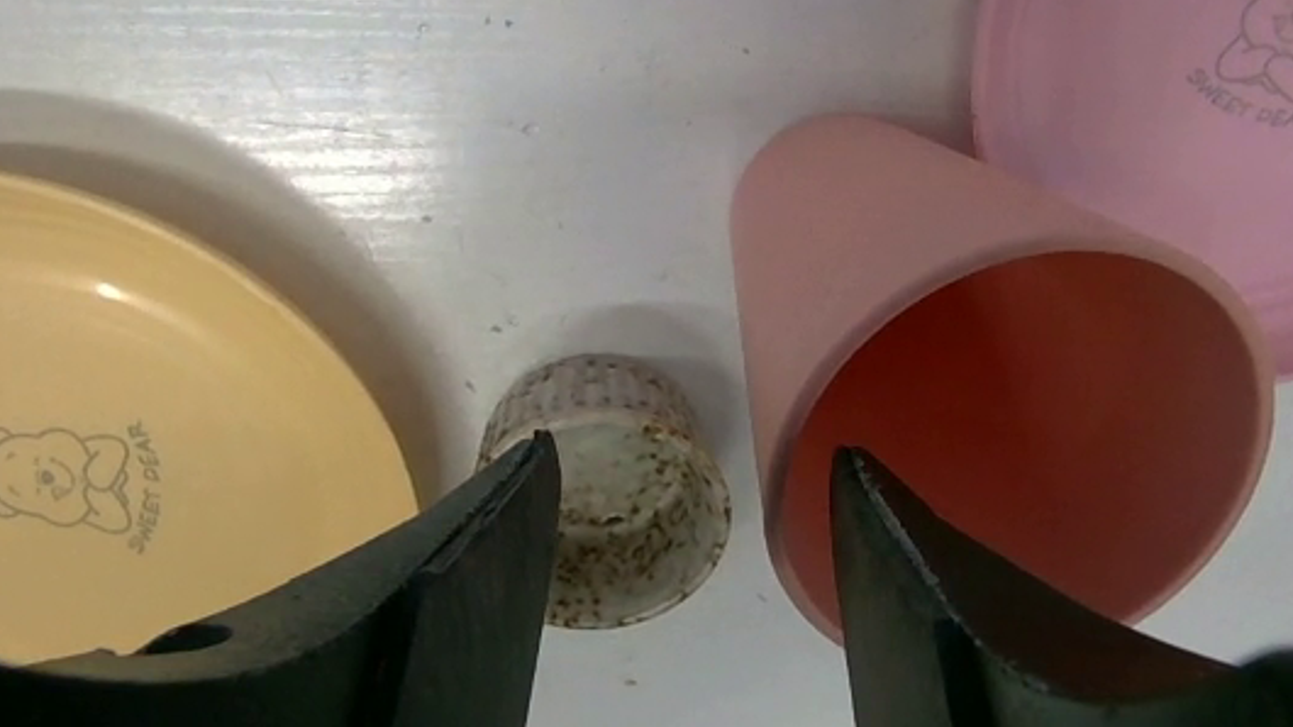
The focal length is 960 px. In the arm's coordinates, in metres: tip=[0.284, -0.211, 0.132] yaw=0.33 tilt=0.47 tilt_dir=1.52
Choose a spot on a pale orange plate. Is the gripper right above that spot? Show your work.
Pale orange plate: pixel (167, 445)
Spot straight below the gripper: (627, 218)
Gap right in the picture ≈ -0.130 m
Gap up in the picture ≈ -0.059 m
Picture right, in the arm's axes = (cos(yaw), sin(yaw)) = (cos(0.33), sin(0.33)) = (0.946, 0.324)
Picture up, in the arm's axes = (-sin(yaw), cos(yaw)) = (-0.324, 0.946)
Move = gap right × picture right + gap up × picture up = -0.130 × (0.946, 0.324) + (-0.059) × (-0.324, 0.946) = (-0.104, -0.098) m
Goal = tip + move = (0.284, -0.211) + (-0.104, -0.098) = (0.180, -0.309) m
Distance to move = √((-0.104)² + (-0.098)²) = 0.143 m
Lined up (within 0.02 m)? 0.143 ≥ 0.02, so no
